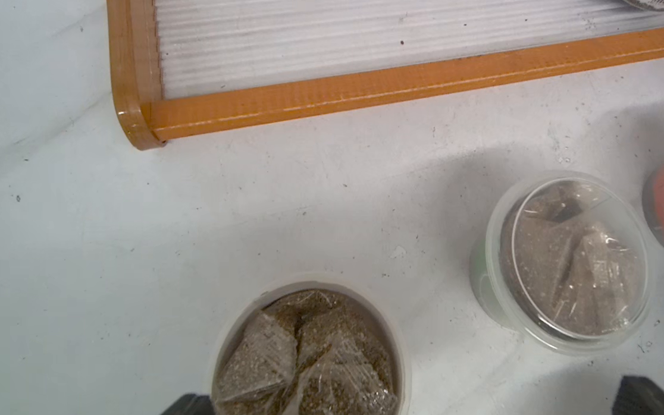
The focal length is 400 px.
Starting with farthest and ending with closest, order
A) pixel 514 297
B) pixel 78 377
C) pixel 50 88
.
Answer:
pixel 50 88, pixel 78 377, pixel 514 297

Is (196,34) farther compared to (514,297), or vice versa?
(196,34)

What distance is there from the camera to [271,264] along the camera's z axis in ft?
0.732

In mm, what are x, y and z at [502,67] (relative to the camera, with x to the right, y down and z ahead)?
(109, -83, 237)

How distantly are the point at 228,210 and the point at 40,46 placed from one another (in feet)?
0.472

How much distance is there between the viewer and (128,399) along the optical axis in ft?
0.684

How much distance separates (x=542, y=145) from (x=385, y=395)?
7.02 inches

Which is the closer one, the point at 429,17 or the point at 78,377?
the point at 78,377

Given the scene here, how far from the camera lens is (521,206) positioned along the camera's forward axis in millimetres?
174

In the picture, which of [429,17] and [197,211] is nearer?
[197,211]

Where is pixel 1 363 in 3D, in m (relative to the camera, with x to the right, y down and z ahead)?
(-0.150, 0.066, 0.211)

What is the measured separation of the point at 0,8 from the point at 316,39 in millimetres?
183

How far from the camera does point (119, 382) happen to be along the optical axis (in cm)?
21.0

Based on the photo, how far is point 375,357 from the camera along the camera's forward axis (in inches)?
6.39

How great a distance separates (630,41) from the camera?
0.241 metres

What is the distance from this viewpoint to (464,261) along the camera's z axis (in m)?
0.227

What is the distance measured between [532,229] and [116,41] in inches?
8.72

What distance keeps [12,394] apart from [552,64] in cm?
33.1

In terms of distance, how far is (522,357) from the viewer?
21.6 centimetres

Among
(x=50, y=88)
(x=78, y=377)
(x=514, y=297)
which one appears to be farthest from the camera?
(x=50, y=88)

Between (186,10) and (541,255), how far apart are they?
0.795 feet

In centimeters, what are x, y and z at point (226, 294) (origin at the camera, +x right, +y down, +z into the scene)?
(-5.2, 4.1, 21.9)

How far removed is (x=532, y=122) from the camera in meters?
0.246
